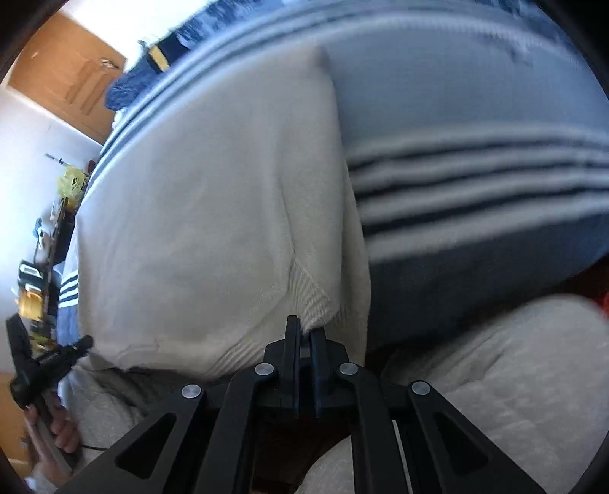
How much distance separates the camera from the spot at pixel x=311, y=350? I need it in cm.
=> 9.3 centimetres
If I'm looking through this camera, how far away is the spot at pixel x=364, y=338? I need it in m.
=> 0.126 metres
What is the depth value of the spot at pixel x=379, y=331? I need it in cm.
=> 13.0 centimetres
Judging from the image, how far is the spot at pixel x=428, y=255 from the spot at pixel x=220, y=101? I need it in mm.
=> 236 millimetres
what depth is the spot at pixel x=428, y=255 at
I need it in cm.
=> 11.8 centimetres
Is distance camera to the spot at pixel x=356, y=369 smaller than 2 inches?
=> No
